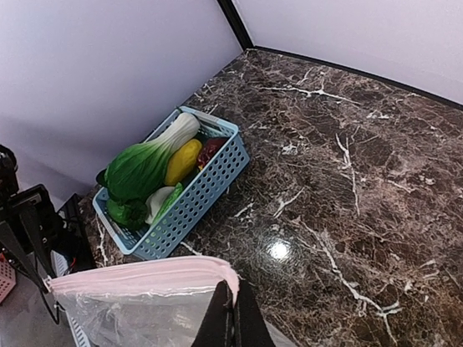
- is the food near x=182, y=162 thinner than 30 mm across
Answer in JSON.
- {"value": false}
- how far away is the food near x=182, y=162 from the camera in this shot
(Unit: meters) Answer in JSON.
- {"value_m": 0.562}
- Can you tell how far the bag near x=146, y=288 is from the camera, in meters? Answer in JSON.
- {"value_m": 0.132}
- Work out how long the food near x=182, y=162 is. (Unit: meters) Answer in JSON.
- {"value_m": 0.106}
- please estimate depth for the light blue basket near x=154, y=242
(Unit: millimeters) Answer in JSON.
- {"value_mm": 452}
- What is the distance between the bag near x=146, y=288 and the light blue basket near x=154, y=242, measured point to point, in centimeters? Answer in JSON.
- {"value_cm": 34.3}
